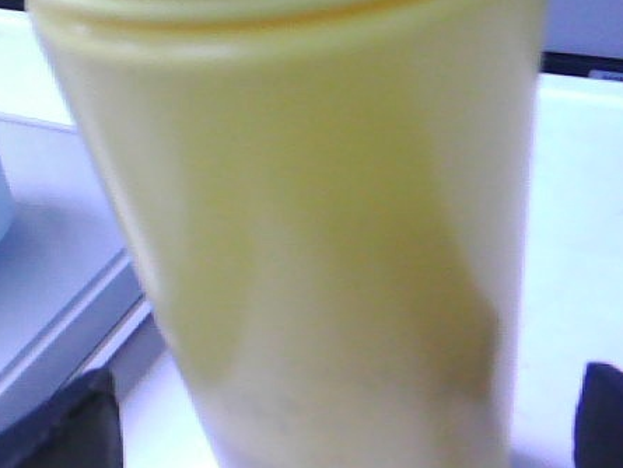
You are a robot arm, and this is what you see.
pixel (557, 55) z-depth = 13.8 inches
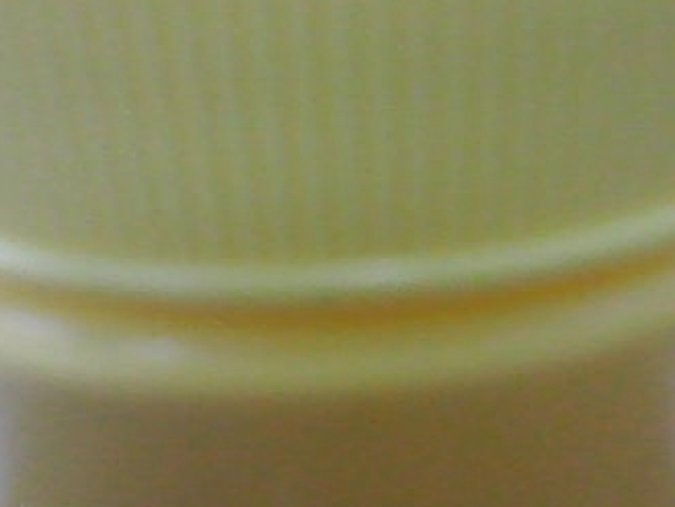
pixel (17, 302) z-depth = 1.9 inches
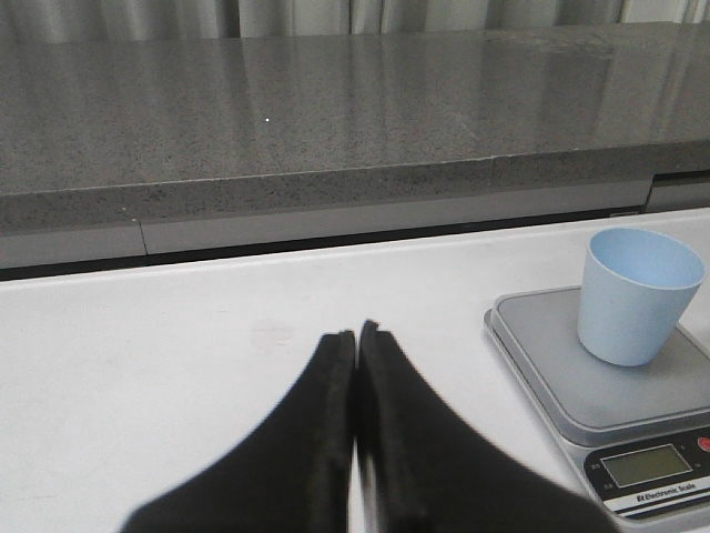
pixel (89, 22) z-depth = 39.0 inches
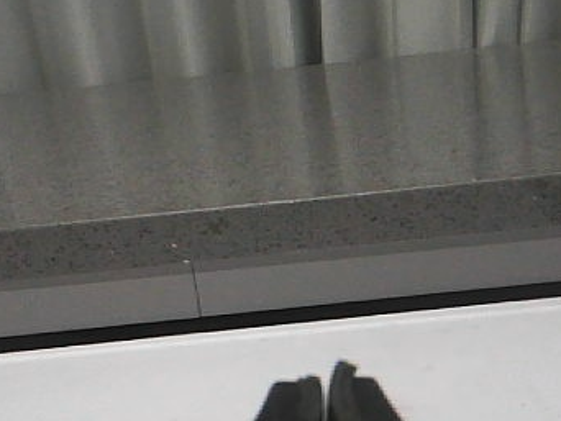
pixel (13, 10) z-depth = 44.8 inches
